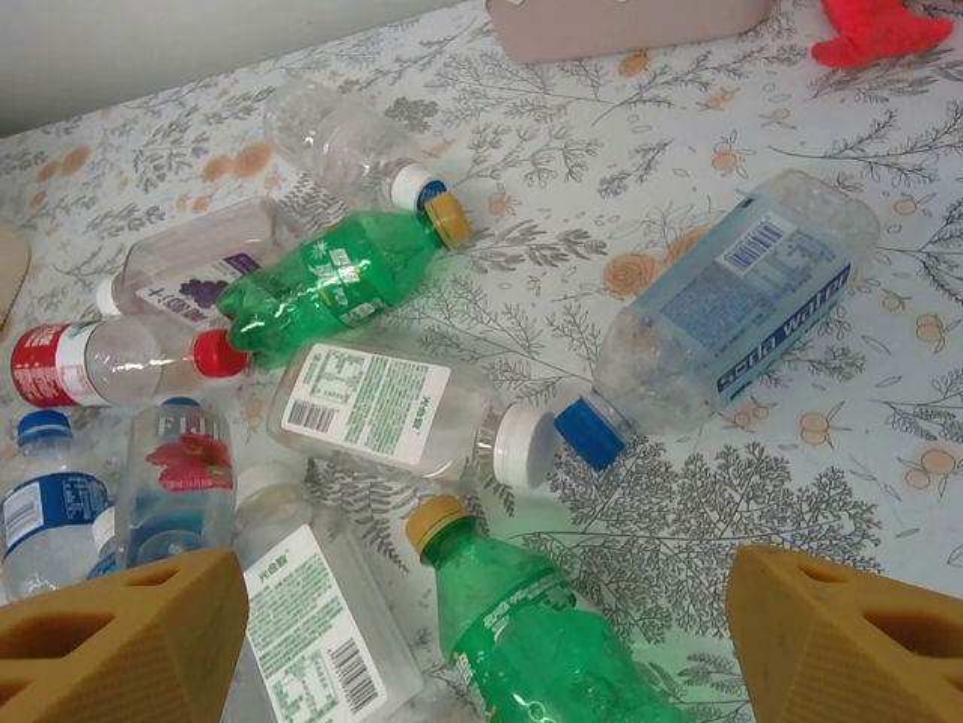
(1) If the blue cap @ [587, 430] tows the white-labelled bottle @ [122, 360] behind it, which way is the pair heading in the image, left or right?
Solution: right
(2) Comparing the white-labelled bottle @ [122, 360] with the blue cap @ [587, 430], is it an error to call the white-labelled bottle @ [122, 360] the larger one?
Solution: no
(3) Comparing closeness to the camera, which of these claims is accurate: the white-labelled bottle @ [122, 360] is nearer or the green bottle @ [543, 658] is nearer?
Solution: the green bottle is nearer
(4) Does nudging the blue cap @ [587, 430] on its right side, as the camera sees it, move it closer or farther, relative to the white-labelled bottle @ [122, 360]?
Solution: closer
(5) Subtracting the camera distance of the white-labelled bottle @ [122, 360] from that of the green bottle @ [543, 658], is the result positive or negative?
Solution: negative
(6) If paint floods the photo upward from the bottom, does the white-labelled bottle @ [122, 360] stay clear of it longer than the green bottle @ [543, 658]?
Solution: yes
